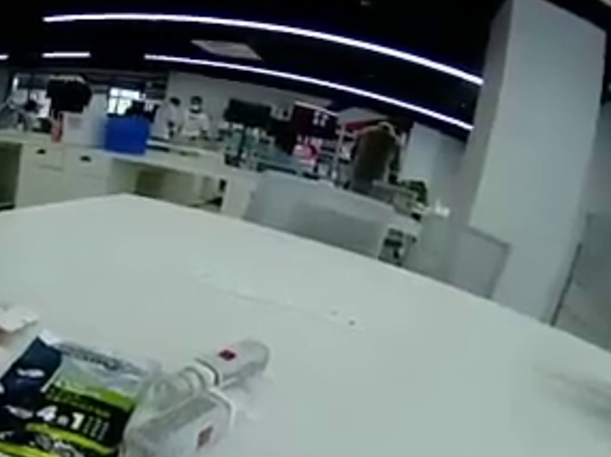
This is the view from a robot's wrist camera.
> Which is the far one, the point at (174, 317) or the point at (186, 415)?
point at (174, 317)
> Which one is less deep in the scene, the point at (88, 26) or the point at (163, 174)?
point at (163, 174)
> Taking 200 centimeters as the threshold, is the point at (594, 297) beyond it from the camera? Answer yes or no.
Yes.
